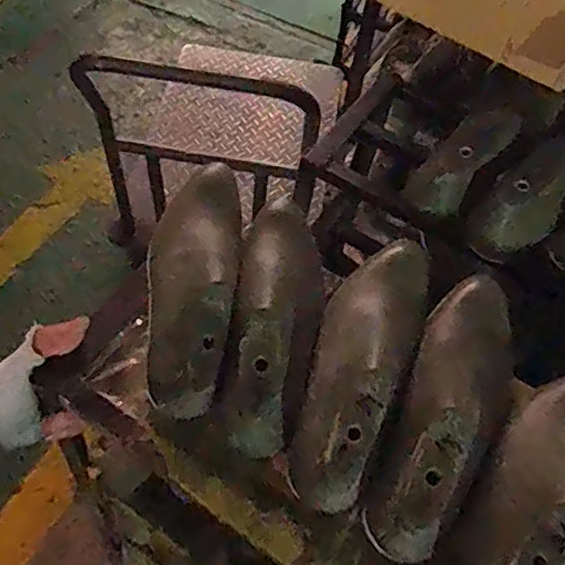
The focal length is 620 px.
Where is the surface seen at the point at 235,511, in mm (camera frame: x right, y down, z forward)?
(-34, 159, 463)

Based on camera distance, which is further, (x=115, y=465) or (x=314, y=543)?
(x=115, y=465)

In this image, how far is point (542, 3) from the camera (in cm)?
64.3

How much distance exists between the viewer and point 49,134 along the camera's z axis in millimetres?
2079

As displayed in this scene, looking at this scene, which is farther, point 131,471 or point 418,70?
point 418,70

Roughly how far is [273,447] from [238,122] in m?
1.474

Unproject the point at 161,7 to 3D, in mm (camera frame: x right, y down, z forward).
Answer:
(-499, -1135, 2385)

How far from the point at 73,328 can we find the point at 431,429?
285mm

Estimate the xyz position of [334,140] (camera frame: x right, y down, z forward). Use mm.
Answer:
(63, -179, 746)

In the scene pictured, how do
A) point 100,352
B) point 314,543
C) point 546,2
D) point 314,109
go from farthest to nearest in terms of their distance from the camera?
point 314,109, point 546,2, point 100,352, point 314,543

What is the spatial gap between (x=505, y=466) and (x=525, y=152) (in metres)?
0.361

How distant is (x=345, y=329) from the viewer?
50.7 cm

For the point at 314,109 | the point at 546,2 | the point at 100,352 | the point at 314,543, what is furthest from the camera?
the point at 314,109

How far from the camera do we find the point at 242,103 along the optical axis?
180.6 centimetres

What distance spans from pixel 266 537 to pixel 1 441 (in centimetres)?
23.1

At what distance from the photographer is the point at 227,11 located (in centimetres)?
236.1

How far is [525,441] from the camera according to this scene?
49.0cm

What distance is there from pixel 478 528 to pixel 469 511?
14mm

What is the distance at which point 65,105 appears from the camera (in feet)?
6.804

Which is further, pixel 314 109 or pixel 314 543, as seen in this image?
pixel 314 109

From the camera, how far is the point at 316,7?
2.626 meters

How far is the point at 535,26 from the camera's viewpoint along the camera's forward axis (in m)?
0.660

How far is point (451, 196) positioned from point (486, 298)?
154mm
